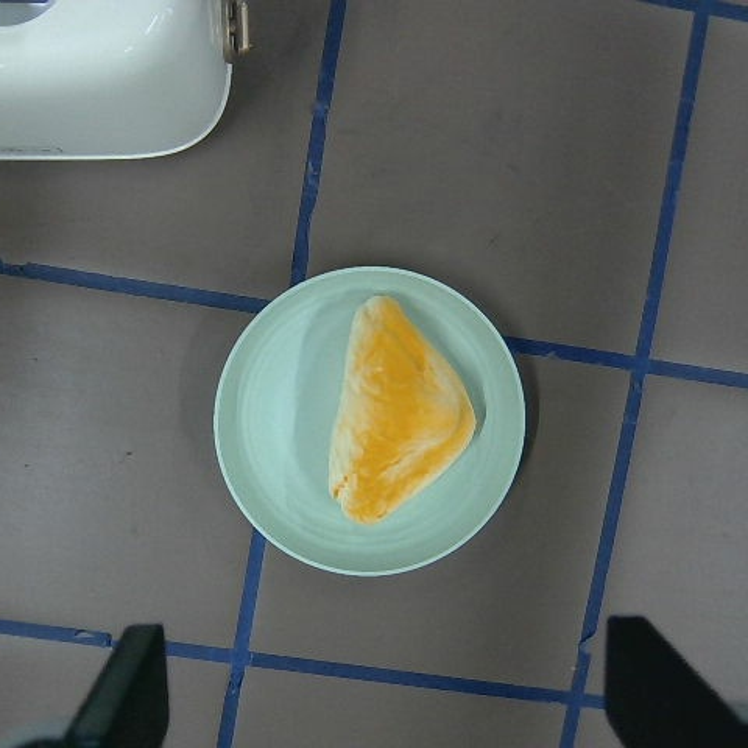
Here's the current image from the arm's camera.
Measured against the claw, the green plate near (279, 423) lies left.
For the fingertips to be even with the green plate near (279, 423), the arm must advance 32 centimetres.
